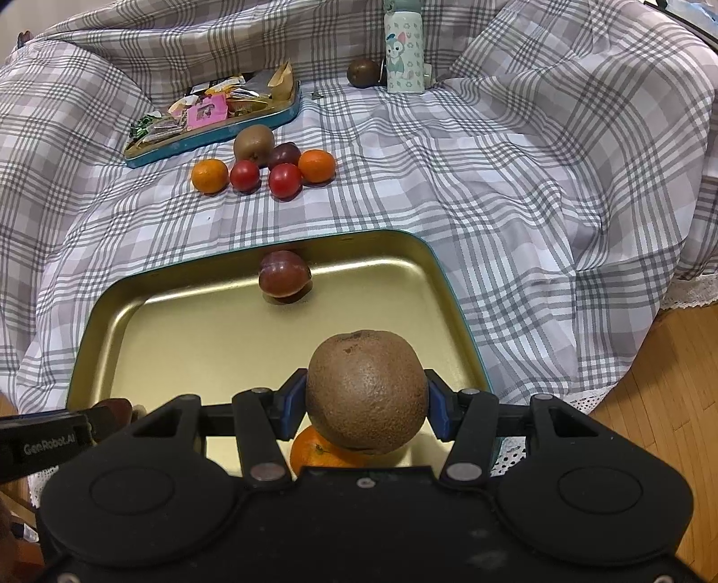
Suppose a leash fixed at the camera lets a toy go as far as the dark round fruit @ <362, 73> at most. Could the toy get to the kiwi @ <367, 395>?

Yes.

If the rule is 'grab the kiwi unless it is farther from the camera than the patterned bottle @ <402, 23>', should the kiwi be grabbed?

Yes.

If the image were rotated 180 degrees, which side would the gold tray @ <195, 326> be on, left or right?

Right.

